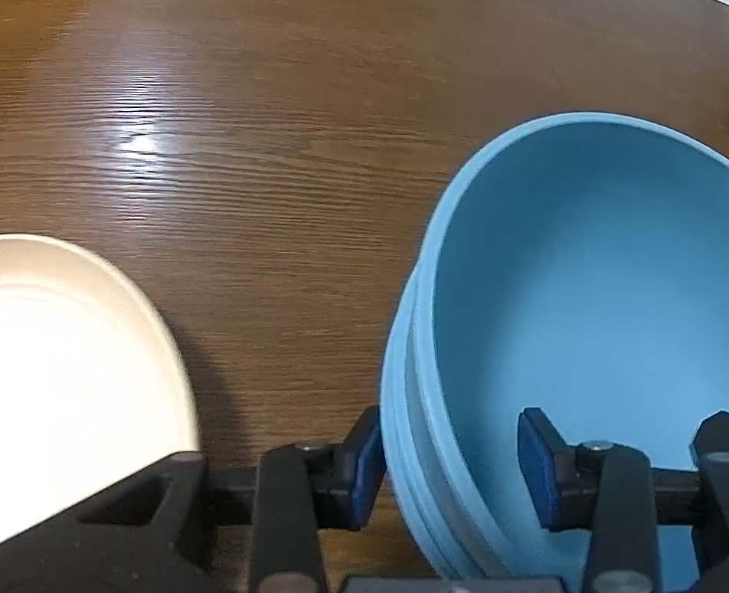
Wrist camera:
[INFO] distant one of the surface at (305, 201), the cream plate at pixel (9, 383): The surface at (305, 201).
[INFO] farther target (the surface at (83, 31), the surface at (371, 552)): The surface at (83, 31).
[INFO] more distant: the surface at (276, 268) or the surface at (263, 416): The surface at (276, 268).
